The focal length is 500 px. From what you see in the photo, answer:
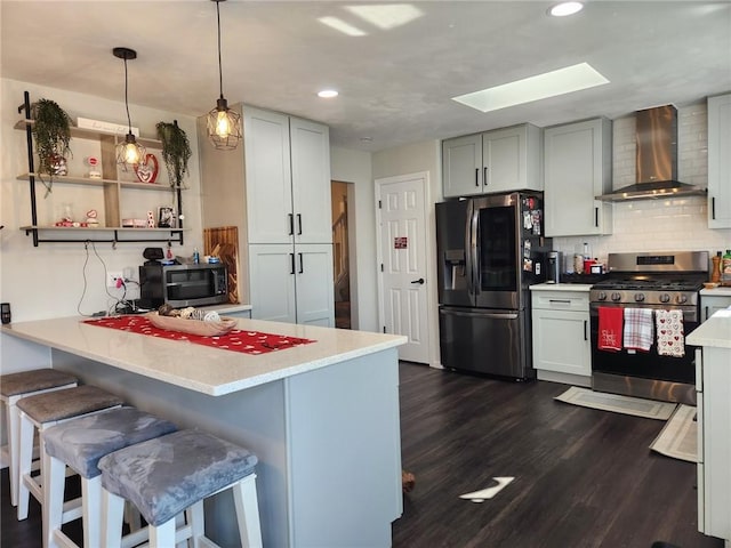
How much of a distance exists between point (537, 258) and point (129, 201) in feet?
11.5

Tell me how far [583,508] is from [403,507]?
0.86 meters

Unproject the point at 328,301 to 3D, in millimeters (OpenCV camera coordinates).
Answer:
(-325, 245, 4332)

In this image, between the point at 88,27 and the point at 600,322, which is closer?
the point at 88,27

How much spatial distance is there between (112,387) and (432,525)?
1776mm

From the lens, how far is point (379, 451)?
79.3 inches

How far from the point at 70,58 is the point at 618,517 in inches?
147

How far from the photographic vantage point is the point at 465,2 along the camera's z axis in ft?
7.57

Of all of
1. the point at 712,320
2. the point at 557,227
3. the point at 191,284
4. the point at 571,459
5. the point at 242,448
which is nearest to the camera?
the point at 242,448

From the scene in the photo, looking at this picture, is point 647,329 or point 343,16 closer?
point 343,16

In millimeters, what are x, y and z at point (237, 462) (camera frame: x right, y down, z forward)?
(-402, 591, 1549)

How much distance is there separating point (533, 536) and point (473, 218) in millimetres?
3043

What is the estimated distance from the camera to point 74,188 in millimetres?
3393

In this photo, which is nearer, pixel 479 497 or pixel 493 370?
pixel 479 497

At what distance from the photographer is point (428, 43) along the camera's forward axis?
2.75 metres

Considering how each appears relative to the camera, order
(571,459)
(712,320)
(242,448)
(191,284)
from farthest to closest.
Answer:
(191,284) > (571,459) > (712,320) > (242,448)

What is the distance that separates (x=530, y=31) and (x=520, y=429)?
8.13 feet

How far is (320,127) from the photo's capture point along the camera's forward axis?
14.0 ft

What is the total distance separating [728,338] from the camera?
6.12ft

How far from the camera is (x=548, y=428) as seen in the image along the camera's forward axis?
3.39 meters

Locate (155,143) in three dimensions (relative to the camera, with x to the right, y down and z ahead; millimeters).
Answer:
(-1564, -976, 3697)

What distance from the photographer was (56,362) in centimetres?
320

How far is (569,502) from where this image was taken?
2.43 metres
